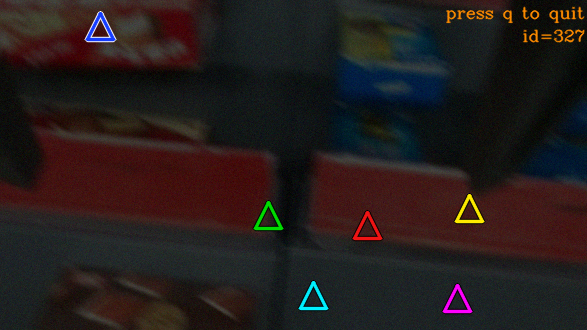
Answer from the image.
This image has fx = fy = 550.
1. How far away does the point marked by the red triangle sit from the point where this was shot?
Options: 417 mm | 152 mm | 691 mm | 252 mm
252 mm
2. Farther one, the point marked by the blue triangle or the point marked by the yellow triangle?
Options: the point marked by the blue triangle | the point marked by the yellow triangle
the point marked by the blue triangle
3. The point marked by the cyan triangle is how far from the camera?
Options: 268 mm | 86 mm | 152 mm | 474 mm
268 mm
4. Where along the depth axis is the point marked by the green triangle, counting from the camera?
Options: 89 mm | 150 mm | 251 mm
251 mm
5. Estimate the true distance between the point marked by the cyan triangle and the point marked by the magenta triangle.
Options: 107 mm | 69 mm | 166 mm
69 mm
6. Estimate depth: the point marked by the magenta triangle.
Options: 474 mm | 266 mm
266 mm
